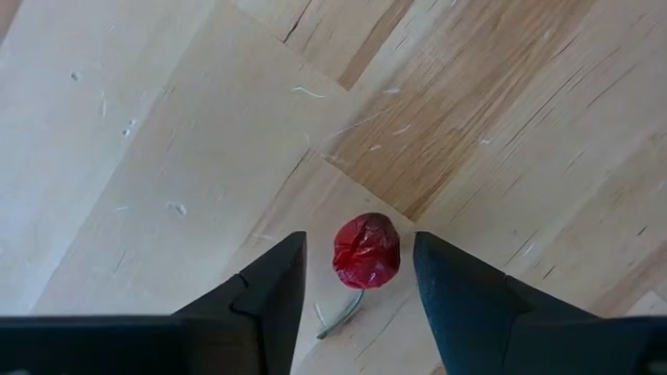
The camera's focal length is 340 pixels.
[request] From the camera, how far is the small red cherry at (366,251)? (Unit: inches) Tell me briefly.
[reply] It's roughly 4.1in from the lens.
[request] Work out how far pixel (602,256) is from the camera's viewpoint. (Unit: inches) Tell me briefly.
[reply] It's 4.8in away.
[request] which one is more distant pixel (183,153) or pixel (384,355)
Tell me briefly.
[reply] Pixel (384,355) is further.
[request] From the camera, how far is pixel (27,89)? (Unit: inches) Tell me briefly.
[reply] Maybe 4.0in.
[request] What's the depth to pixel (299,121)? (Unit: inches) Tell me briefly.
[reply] About 4.2in from the camera.
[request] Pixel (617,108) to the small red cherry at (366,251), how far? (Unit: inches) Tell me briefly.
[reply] About 3.7in apart.
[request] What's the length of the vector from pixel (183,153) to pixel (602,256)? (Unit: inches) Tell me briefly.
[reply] Best guess: 6.0in.
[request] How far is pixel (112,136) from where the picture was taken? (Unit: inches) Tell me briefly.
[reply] Pixel (112,136) sits about 4.2in away.
